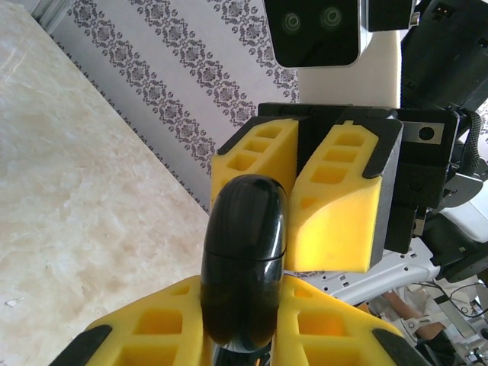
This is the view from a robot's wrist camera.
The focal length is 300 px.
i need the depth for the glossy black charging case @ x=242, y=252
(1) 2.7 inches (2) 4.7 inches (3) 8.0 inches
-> 1
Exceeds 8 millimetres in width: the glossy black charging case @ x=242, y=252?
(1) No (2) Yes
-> 2
